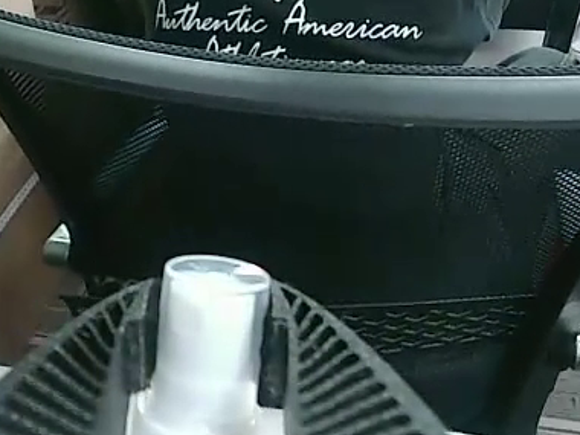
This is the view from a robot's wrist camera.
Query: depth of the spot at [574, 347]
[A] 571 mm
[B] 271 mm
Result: [A]
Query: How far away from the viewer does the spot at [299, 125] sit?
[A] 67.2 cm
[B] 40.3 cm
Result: [B]
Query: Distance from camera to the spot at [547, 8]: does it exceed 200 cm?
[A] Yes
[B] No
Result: [B]
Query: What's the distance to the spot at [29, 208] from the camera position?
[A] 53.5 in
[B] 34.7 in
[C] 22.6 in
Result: [A]
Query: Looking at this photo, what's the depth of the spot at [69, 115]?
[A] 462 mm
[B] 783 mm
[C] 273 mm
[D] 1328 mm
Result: [A]
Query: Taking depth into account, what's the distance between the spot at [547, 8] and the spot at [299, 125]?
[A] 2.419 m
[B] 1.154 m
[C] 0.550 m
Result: [B]
